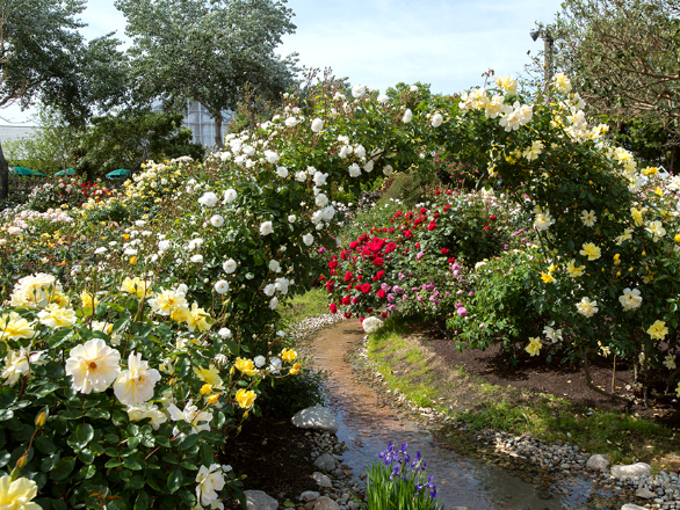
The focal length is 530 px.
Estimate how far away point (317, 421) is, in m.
4.02
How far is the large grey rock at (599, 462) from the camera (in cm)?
360.9
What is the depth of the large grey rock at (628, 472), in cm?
344.3
